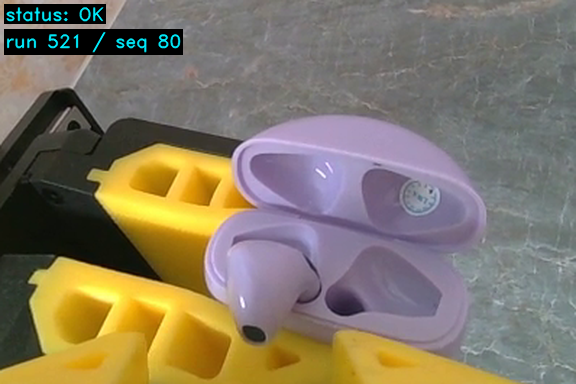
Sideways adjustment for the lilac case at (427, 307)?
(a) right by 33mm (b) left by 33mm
(a)
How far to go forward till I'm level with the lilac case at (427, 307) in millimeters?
8mm
